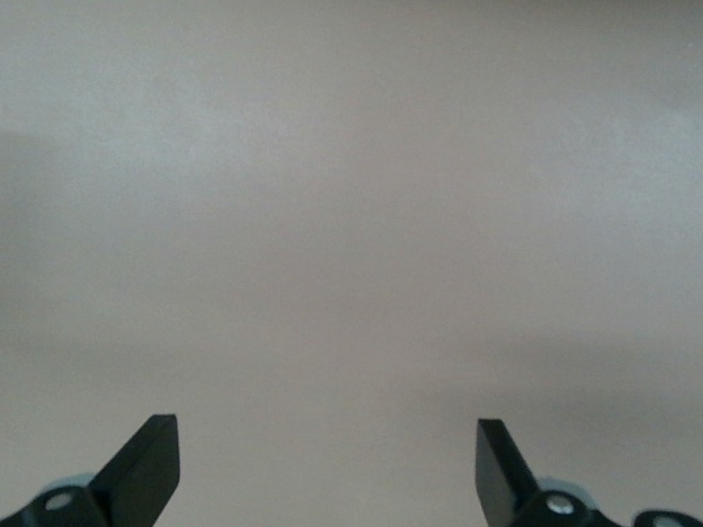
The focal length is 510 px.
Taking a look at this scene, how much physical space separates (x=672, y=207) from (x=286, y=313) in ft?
1.499

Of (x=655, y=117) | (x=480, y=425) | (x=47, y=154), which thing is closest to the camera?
(x=480, y=425)

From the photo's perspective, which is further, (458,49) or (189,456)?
(189,456)

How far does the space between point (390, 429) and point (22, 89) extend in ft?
1.895

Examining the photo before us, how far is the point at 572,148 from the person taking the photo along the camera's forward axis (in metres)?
0.559

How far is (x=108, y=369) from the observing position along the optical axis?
609 millimetres

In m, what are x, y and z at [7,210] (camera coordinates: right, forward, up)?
(-0.401, 0.597, 0.062)

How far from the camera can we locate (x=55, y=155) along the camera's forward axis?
588mm

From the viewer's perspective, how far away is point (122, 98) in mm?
577

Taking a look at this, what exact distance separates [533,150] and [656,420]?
0.346 metres

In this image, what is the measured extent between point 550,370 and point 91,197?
568 millimetres

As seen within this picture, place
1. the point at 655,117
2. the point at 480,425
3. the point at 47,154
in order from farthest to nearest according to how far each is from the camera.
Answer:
the point at 47,154 > the point at 655,117 > the point at 480,425

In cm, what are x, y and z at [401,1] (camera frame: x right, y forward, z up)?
(5.6, 55.2, 29.2)

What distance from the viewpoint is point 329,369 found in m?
0.597

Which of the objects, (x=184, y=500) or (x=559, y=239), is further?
(x=184, y=500)

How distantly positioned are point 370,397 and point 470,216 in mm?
239

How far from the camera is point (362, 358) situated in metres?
0.594

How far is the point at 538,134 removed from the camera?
1.836 feet

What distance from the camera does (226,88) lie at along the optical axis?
570 mm

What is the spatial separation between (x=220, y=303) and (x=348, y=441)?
22.0cm

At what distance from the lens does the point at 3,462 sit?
626 mm

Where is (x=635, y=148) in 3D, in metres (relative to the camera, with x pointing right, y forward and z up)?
(0.321, 0.556, 0.130)
